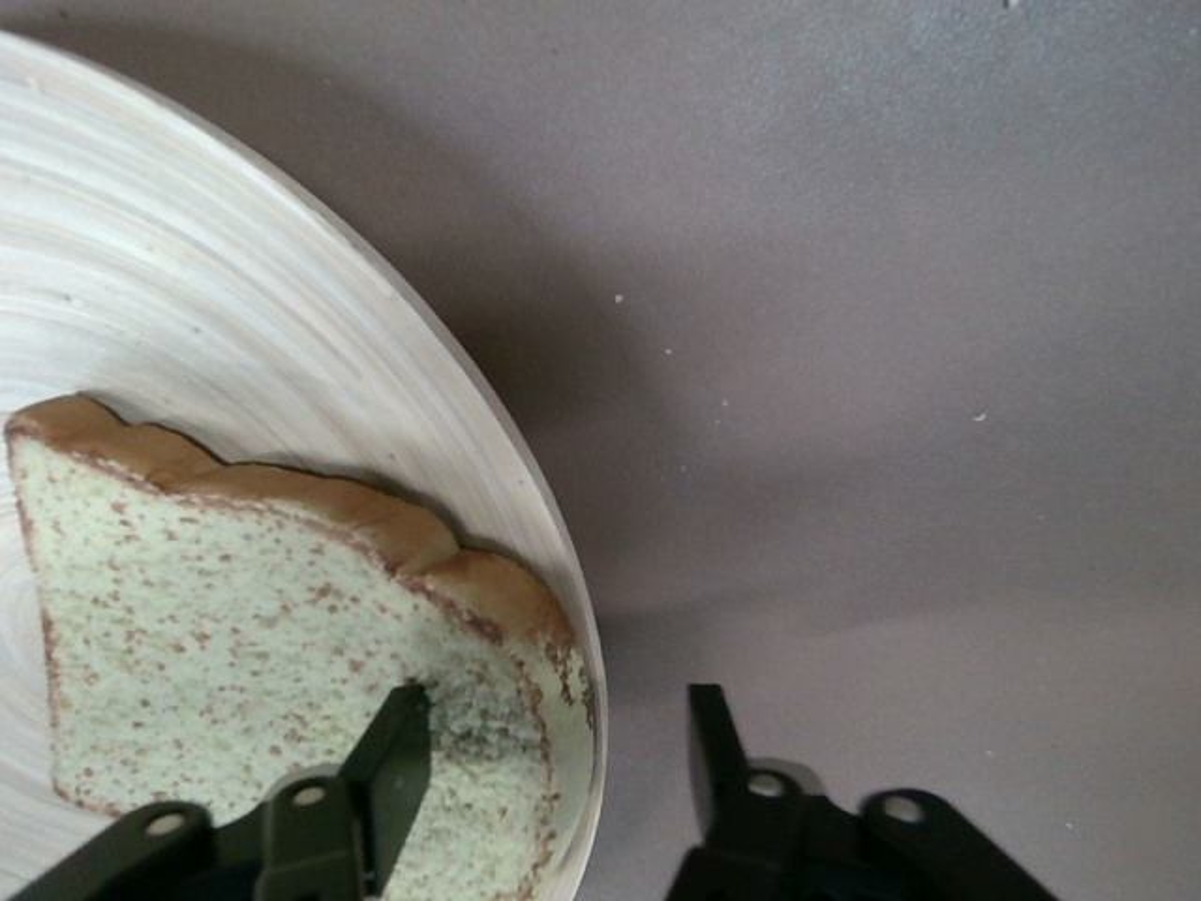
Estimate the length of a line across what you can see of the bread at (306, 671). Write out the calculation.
Actual size ~ 12.1 cm
Edge pixels: (39, 587), (590, 761)
Apparent size = sqrt((590 - 39)**2 + (761 - 587)**2) = 578 px
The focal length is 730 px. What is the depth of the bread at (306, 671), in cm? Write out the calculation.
Distance from the camera = focal length * actual size / apparent size = 730 * 12.1 / 578 = 15.3 cm
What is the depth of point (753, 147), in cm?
15.9
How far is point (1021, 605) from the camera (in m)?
0.19
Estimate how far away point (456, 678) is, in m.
0.14
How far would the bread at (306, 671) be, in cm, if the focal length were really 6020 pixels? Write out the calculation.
Distance from the camera = focal length * actual size / apparent size = 6020 * 12.1 / 578 = 126.0 cm
